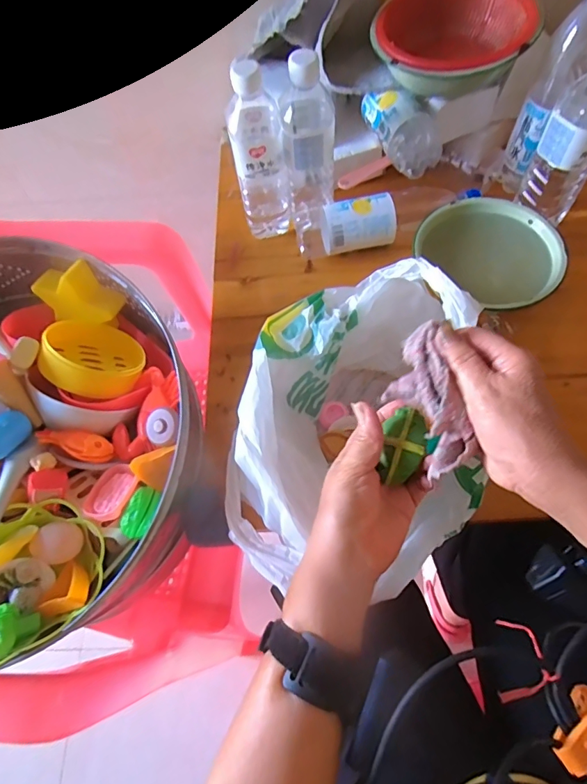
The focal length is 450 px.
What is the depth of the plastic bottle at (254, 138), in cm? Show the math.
Endpoints: (240, 59), (275, 236)
Real span ≈ 22.4 cm
Span in pixels = √((275 - 240)² + (236 - 59)²) = 180 px
Distance = focal length · real span / span in pixels = 450 · 22.4 / 180 = 56.0 cm
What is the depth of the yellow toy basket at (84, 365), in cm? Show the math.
Endpoints: (37, 360), (146, 360)
Real span ≈ 11.5 cm
Span in pixels = 146 - 37 = 109 px
Distance = focal length · real span / span in pixels = 450 · 11.5 / 109 = 47.5 cm
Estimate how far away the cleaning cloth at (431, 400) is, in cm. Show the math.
Endpoints: (406, 339), (448, 473)
Real span ≈ 10.5 cm
Span in pixels = √((448 - 406)² + (473 - 339)²) = 140 px
Distance = focal length · real span / span in pixels = 450 · 10.5 / 140 = 33.8 cm
